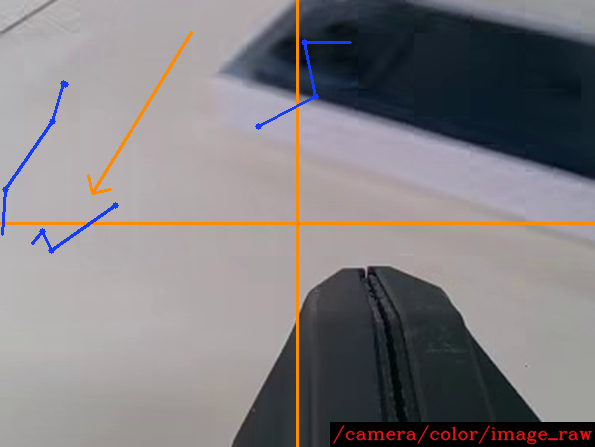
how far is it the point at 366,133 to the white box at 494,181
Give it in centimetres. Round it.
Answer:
I get 4 cm.
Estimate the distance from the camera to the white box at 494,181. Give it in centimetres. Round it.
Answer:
Roughly 20 cm.
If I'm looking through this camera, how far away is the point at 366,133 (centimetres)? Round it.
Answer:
Somewhere near 21 cm.
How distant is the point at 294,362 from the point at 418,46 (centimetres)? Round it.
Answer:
Roughly 19 cm.
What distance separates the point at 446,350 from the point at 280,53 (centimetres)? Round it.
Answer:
It comes to 18 cm.
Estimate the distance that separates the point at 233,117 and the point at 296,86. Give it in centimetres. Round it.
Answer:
About 3 cm, straight-line.
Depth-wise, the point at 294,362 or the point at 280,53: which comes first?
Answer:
the point at 294,362
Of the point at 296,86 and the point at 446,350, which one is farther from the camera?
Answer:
That would be the point at 296,86.
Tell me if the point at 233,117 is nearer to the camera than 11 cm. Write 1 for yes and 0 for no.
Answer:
0
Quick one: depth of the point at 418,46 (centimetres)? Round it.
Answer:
Somewhere near 24 cm.
